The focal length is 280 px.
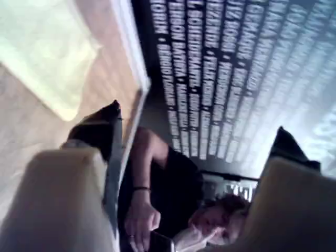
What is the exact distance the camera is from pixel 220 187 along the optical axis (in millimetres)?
1736
